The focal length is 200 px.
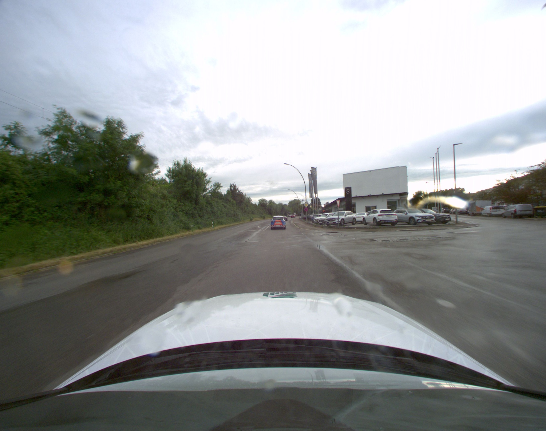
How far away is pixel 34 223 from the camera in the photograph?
1060 centimetres

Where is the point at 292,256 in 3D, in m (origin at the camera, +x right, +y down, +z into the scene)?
(0.59, 1.60, 7.83)

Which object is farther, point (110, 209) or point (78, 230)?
point (110, 209)

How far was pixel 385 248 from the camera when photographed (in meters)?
8.79

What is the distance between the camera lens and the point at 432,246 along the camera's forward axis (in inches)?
343

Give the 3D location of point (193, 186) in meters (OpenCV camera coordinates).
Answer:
(-11.65, -3.89, 28.64)

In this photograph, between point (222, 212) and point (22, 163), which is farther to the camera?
point (222, 212)

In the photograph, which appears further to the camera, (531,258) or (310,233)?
(310,233)

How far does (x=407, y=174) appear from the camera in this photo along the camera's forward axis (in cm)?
4372

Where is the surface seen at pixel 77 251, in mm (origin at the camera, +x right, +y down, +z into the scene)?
(-10418, 1938, 10692)

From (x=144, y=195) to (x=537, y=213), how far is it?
43.1 meters

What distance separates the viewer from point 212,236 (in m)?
17.2

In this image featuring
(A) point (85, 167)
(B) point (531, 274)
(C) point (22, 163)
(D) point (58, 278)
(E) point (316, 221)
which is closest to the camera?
(B) point (531, 274)

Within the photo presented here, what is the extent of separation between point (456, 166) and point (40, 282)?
30536mm

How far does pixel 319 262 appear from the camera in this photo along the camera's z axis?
262 inches

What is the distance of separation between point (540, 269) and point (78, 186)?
21.6 metres

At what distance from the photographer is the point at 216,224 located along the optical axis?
3285cm

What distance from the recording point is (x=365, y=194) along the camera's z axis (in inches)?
1881

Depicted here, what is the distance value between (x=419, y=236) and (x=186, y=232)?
20.9 metres

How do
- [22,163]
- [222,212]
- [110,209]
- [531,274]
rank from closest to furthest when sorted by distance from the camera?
1. [531,274]
2. [22,163]
3. [110,209]
4. [222,212]

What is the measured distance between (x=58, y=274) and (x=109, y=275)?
6.80 ft

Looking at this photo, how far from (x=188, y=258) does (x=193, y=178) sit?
24046mm

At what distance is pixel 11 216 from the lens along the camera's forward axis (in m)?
9.35
